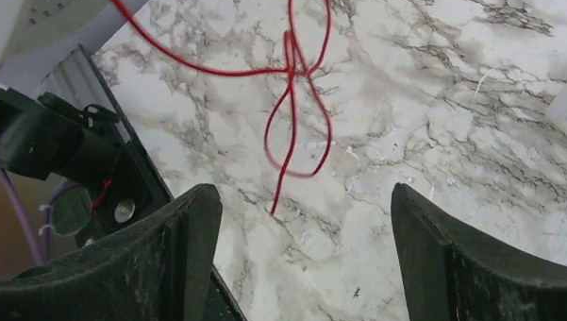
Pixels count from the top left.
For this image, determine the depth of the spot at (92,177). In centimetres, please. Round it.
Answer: 52
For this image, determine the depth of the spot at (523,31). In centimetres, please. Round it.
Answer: 36
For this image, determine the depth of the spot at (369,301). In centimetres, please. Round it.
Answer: 33
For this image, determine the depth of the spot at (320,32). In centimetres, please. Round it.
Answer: 47
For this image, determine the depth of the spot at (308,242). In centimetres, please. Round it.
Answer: 38
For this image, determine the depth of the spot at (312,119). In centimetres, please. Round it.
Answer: 43
